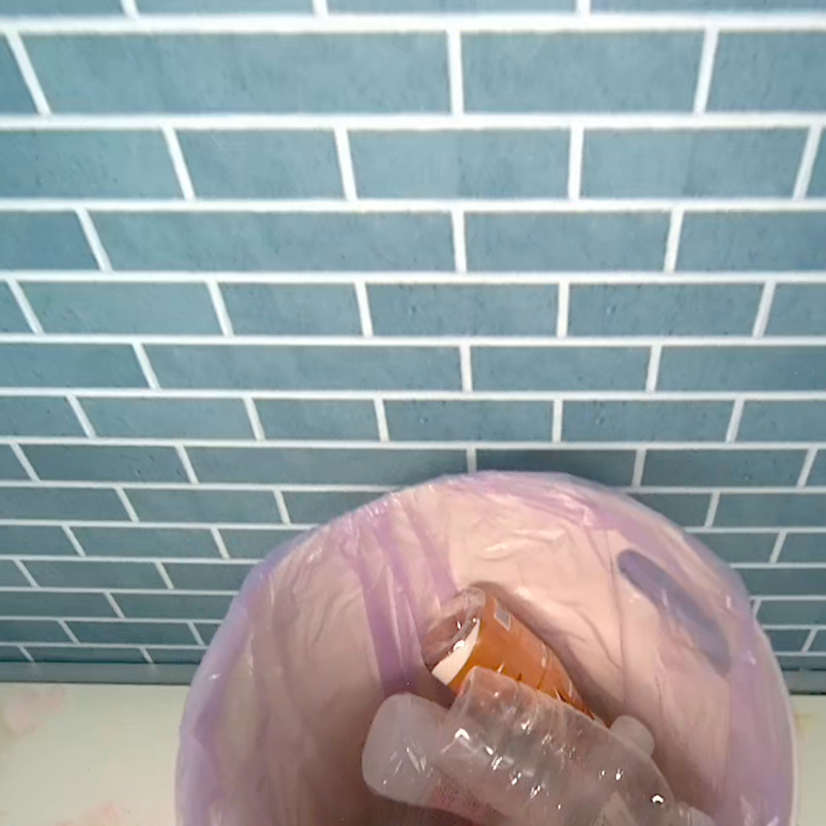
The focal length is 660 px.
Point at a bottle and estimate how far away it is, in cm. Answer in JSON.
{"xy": [533, 758], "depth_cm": 35.8}
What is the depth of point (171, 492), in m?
0.526
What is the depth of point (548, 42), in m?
0.324
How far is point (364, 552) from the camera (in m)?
0.386
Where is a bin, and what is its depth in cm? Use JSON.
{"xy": [618, 588], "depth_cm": 40.4}
